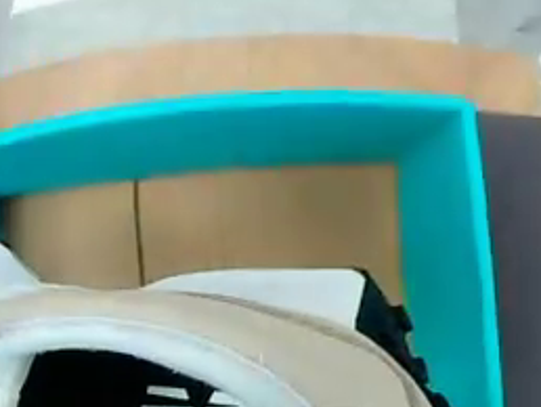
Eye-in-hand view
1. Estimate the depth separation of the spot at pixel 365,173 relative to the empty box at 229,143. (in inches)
roughly 2.9 inches
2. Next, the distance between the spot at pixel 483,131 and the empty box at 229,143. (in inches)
roughly 9.1 inches
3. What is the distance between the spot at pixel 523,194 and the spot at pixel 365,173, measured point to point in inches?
roughly 5.9 inches
